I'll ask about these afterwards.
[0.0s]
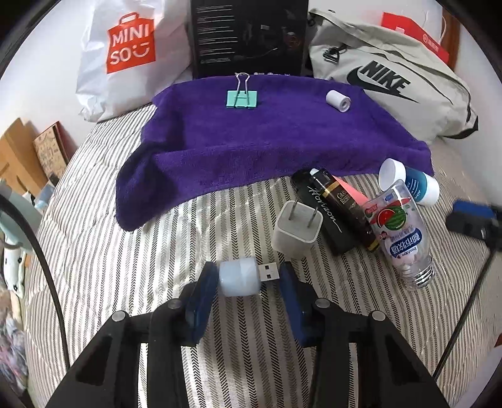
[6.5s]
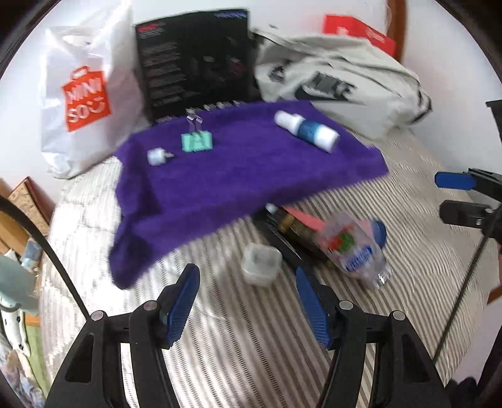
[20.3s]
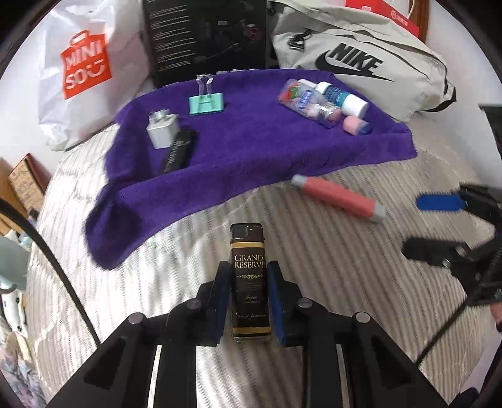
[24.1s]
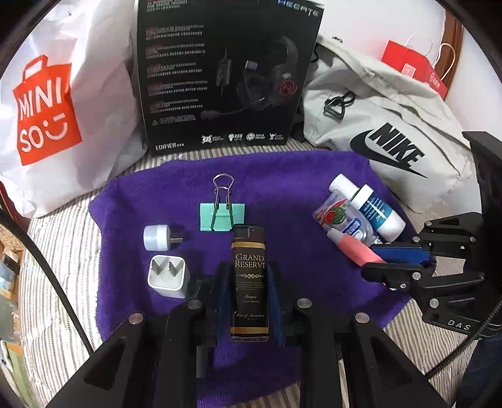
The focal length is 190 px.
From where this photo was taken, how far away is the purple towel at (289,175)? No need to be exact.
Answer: ~228 mm
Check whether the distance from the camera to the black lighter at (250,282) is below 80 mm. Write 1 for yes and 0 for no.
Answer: 0
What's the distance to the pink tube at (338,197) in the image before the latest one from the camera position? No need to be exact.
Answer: ~143 mm
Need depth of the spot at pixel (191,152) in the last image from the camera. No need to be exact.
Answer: ~251 mm
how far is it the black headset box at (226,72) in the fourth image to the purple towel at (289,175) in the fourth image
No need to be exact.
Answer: ~147 mm
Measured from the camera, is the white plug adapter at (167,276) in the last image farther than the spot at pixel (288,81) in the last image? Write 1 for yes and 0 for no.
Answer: 0
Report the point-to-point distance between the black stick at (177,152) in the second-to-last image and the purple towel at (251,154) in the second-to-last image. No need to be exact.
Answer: ~79 mm
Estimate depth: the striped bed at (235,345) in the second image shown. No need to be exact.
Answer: ~134 mm
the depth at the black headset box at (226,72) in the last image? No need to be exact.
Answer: ~173 mm
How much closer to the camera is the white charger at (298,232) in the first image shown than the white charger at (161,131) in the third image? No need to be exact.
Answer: 59 mm
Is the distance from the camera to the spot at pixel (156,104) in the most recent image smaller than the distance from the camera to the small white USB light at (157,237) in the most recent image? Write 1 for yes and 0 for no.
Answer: 0
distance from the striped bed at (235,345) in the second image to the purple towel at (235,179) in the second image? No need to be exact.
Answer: ~184 mm
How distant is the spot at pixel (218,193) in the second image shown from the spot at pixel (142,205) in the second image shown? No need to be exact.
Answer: ~89 mm
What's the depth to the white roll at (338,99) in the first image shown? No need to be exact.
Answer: ~234 mm
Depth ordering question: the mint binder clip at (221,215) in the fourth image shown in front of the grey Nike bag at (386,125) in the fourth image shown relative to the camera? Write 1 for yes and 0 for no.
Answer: 1
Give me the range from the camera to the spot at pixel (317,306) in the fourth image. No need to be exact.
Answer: ~74 mm
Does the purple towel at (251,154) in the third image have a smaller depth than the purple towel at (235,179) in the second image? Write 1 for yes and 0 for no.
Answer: 1
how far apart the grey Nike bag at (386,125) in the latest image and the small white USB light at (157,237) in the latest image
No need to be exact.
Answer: ~321 mm
